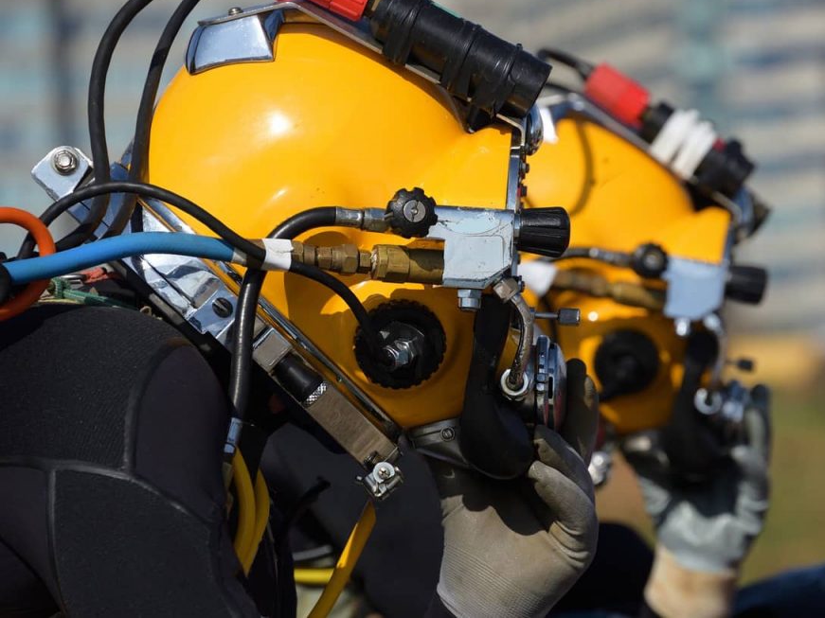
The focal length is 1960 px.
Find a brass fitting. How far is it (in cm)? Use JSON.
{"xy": [375, 262], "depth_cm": 129.3}
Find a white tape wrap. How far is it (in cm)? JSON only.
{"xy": [684, 142], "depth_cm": 189.1}
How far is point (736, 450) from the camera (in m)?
2.052
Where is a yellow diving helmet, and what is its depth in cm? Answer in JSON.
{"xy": [385, 188], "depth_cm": 137.4}
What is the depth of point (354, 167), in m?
1.362
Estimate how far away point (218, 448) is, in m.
1.247
